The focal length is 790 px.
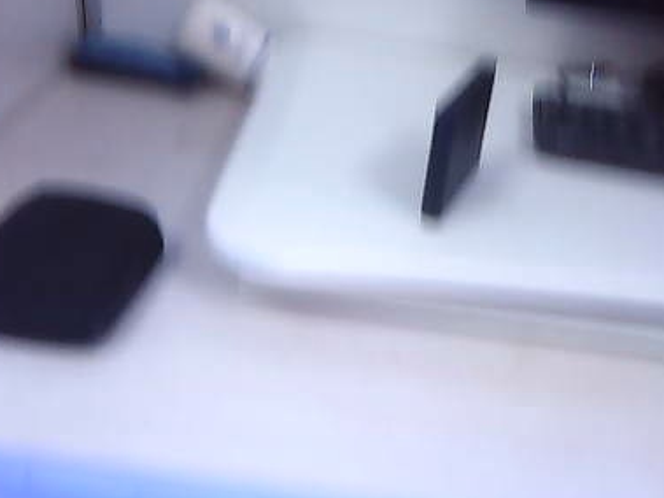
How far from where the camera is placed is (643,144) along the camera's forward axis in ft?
2.161

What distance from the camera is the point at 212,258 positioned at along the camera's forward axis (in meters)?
0.583

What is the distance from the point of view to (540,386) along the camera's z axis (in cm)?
49.6

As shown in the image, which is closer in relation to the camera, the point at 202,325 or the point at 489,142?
the point at 202,325

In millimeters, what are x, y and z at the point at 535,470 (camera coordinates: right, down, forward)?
(113, 123, 432)

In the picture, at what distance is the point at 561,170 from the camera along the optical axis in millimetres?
648

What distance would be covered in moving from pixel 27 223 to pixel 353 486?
0.288 metres

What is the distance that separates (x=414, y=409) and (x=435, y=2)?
0.542 metres

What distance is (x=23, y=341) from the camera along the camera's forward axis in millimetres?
470

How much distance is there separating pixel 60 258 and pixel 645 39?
0.660 meters

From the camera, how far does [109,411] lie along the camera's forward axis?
433 mm

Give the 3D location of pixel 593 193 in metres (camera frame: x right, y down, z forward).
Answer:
(0.203, -0.043, 0.618)

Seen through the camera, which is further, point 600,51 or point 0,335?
point 600,51

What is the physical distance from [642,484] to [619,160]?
0.300 meters

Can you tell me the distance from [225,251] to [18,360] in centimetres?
13.5

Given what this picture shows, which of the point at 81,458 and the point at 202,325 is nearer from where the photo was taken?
the point at 81,458

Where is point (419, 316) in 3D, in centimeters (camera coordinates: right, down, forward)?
(5.9, 4.6, 53.3)

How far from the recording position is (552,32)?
0.871 meters

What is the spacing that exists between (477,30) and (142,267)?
0.513m

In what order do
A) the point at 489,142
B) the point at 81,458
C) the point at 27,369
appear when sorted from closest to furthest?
the point at 81,458, the point at 27,369, the point at 489,142

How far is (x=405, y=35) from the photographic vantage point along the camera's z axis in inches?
34.94

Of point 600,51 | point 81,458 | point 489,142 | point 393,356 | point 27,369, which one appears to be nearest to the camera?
point 81,458

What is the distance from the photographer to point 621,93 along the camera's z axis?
0.833 metres
